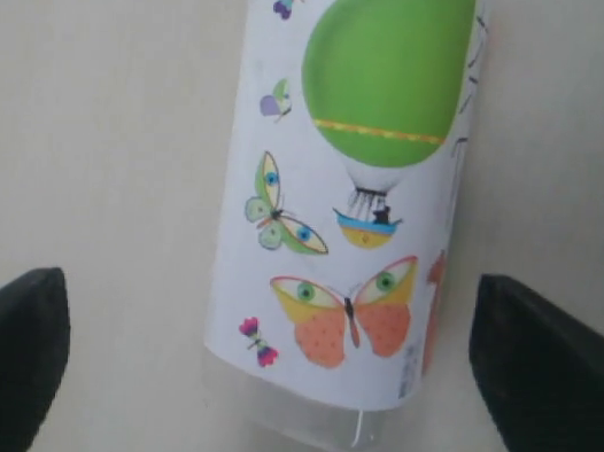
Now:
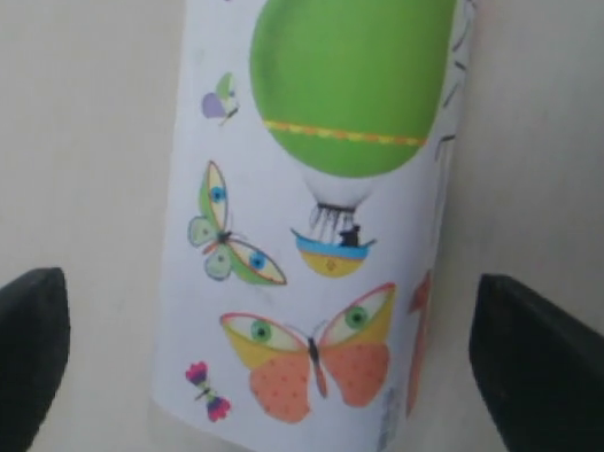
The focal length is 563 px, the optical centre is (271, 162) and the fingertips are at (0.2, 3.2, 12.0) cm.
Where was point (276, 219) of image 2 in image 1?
[321, 200]
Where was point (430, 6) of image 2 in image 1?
[451, 30]
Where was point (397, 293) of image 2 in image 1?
[419, 264]
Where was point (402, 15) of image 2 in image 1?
[428, 37]
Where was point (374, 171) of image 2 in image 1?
[403, 163]
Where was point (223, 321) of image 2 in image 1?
[273, 283]
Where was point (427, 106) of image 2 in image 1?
[447, 111]
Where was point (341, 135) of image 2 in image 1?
[377, 133]
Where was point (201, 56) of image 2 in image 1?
[260, 66]
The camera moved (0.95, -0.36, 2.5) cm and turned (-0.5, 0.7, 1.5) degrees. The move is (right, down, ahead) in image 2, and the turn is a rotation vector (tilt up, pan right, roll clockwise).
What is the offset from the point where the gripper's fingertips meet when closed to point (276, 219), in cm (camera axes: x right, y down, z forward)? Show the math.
In image 1: (321, 200)
Lens distortion: small
Without the rotation = (321, 200) rotated by (0.5, -0.7, -1.5) degrees = (315, 194)
Disparity in x = 315 - 276 = 39 px
Pixels from centre = 315 - 271 = 44 px
Depth = (focal length * move right - pixels from centre * move ahead) / disparity = (563 * 0.95 - 44 * 2.5) / 39 = (534.85 - 110) / 39 = 424.85 / 39 = 10.9 cm
Right of the camera = (x - centre x) * depth / focal length = (276 - 271) * 10.9 / 563 = 0.1 cm
Down from the camera = (y - centre y) * depth / focal length = (219 - 162) * 10.9 / 563 = 1.1 cm
Offset = (right, down, depth) - fingertips = (0.1, 1.1, 10.9) - (0.2, 3.2, 12.0) = (-0.1, -2.1, -1.1) cm
Between the fingers? no
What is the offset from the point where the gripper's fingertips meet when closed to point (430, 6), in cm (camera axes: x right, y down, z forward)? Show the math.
In image 1: (451, 30)
Lens distortion: small
Without the rotation = (451, 30) rotated by (0.5, -0.7, -1.5) degrees = (440, 21)
Disparity in y = 21 - 6 = 15 px
Pixels from centre = 21 - 162 = -141 px
Depth = (focal length * move down - pixels from centre * move ahead) / disparity = (563 * (-0.36) - (-141) * 2.5) / 15 = (-202.68 - (-352.5)) / 15 = 149.82 / 15 = 10.0 cm
Right of the camera = (x - centre x) * depth / focal length = (430 - 271) * 10.0 / 563 = 2.8 cm
Down from the camera = (y - centre y) * depth / focal length = (6 - 162) * 10.0 / 563 = -2.8 cm
Offset = (right, down, depth) - fingertips = (2.8, -2.8, 10.0) - (0.2, 3.2, 12.0) = (2.6, -6.0, -2.0) cm
Between the fingers? no
